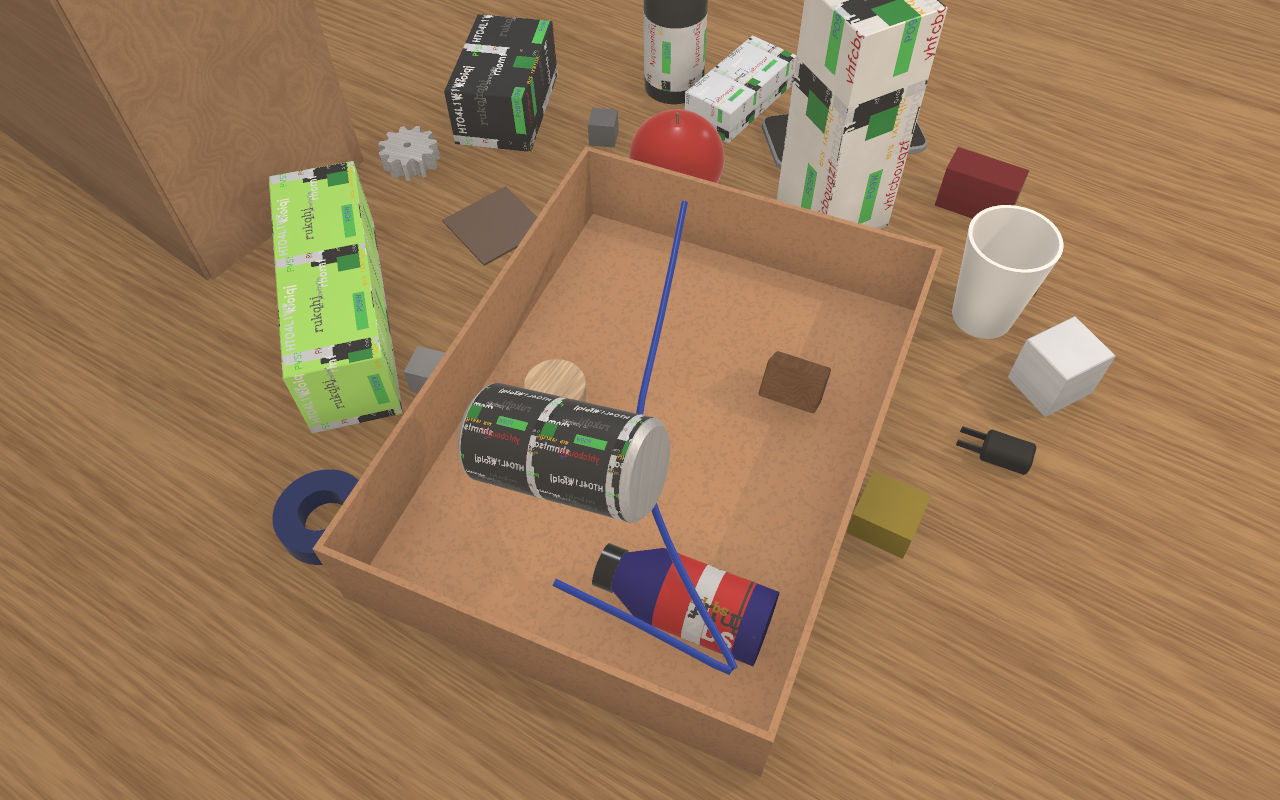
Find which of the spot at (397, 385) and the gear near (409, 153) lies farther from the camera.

The gear near (409, 153).

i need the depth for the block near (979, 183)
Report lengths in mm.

831 mm.

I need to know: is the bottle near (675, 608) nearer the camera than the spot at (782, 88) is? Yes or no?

Yes.

